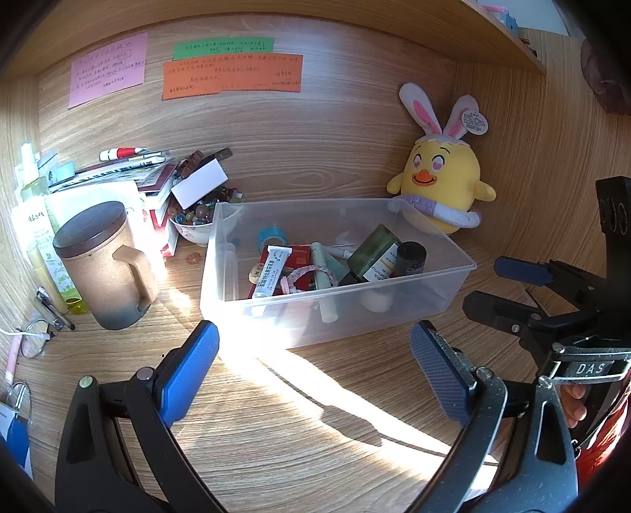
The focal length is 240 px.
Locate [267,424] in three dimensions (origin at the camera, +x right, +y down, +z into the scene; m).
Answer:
(-0.037, 0.129, 0.150)

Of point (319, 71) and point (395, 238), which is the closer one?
point (395, 238)

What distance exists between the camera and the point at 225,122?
30.3 cm

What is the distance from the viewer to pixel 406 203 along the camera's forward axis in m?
0.320

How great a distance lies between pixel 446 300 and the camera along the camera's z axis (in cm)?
24.1

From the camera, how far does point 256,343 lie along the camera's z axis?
18.9 centimetres

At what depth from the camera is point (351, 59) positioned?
29.3 cm

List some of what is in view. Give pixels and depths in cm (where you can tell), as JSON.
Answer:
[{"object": "black bottle", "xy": [409, 259], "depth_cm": 19.0}, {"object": "brown mug", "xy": [106, 268]}, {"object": "desk", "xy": [276, 426], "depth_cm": 15.0}, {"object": "pink braided band", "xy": [305, 274]}, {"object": "clear bin", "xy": [276, 316]}, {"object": "green jar", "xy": [372, 253], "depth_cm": 21.9}]

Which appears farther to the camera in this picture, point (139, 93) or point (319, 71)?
point (319, 71)

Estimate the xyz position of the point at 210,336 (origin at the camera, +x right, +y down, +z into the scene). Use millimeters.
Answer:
(-48, 36, 98)

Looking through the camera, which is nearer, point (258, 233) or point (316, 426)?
point (316, 426)

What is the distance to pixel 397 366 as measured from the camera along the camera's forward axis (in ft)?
0.655

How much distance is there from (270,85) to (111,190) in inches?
10.19

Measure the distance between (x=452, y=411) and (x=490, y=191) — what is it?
0.342m

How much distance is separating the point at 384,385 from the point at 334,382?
0.045m

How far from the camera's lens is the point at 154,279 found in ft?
0.590

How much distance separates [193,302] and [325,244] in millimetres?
192

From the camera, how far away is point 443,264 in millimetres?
259
